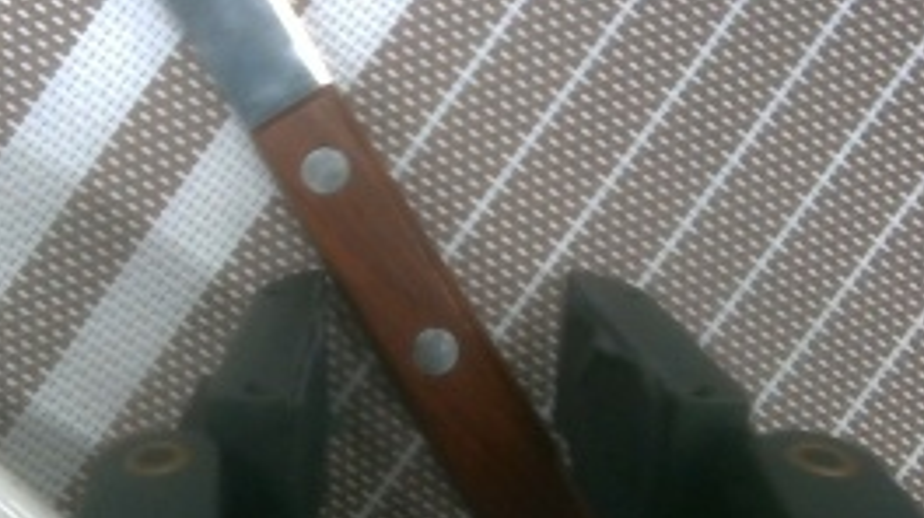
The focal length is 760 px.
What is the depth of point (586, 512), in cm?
9.3
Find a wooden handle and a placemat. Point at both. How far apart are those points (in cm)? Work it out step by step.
Wooden handle: at (467, 400), depth ≈ 9.1 cm
Placemat: at (729, 78), depth ≈ 11.0 cm
Gap across the image ≈ 6.0 cm
Depth gap = 11.0 − 9.1 = 1.9 cm
Total distance = √(gap across the image² + depth gap²) = √(6.0² + 1.9²) = 6.3 cm
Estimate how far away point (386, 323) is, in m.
0.098
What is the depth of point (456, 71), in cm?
10.8
